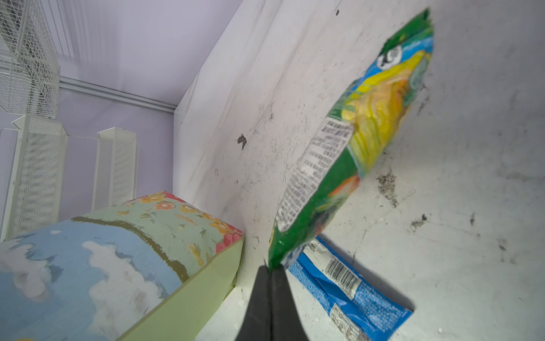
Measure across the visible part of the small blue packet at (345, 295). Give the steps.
Actual size: about 5.0 cm
Edges: (329, 316), (362, 276)
Size in pixels = sqrt((362 - 329)^2 + (316 - 276)^2) = 52 px
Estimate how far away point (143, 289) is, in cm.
19.7
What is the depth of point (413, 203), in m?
0.153
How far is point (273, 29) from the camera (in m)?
0.308
